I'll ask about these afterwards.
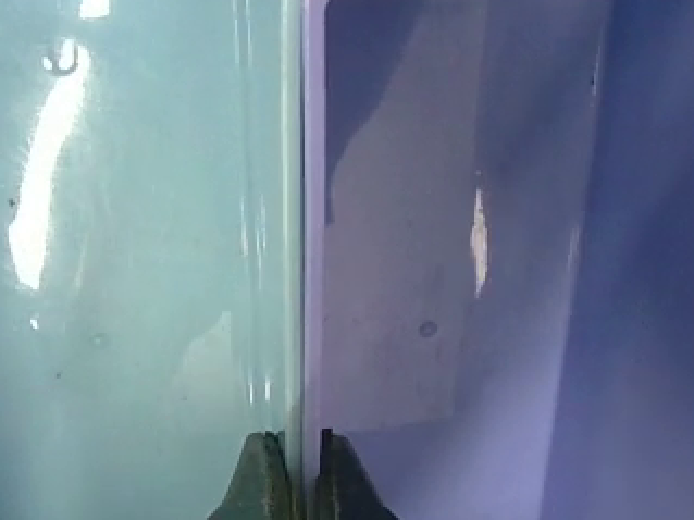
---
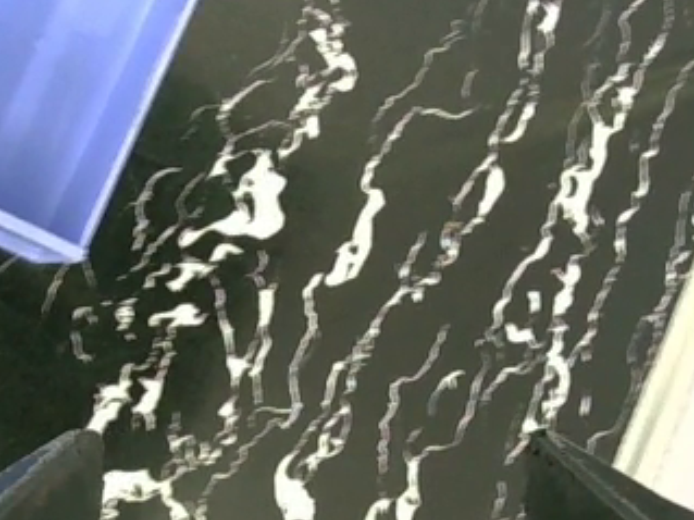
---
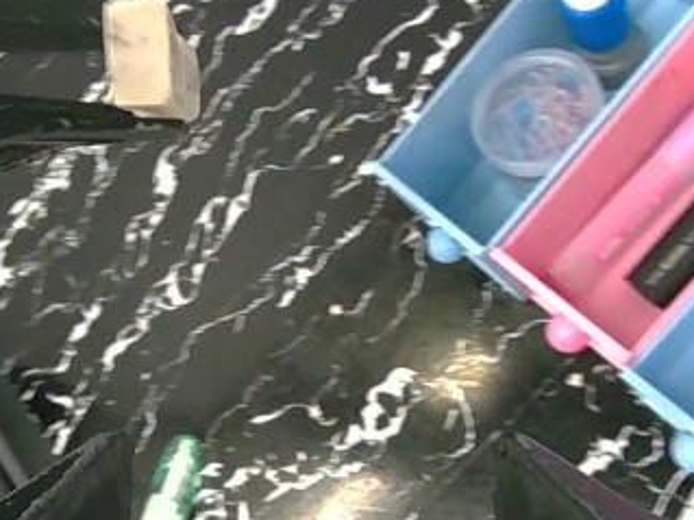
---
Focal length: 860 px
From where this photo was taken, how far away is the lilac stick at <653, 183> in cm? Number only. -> 40.5
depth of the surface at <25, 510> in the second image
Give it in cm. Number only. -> 10.8
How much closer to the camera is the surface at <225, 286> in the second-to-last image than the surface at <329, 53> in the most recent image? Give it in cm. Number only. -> 14.2
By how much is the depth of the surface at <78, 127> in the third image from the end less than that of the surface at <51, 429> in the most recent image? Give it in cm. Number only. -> 37.4
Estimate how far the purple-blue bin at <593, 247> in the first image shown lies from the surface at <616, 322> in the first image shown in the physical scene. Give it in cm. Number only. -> 1.8
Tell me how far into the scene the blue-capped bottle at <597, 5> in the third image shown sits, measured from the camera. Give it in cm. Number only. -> 38.9
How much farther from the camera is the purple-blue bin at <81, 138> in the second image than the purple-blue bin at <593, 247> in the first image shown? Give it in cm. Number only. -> 16.9
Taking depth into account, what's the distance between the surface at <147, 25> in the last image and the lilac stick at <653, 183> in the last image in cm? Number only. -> 29.9
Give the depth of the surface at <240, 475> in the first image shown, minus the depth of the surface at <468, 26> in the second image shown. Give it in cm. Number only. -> -33.3
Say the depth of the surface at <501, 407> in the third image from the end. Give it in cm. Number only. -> 20.7
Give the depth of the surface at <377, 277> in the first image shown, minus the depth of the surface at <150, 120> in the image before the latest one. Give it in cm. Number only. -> -18.6
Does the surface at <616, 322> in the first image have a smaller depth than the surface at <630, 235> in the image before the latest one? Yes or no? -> yes
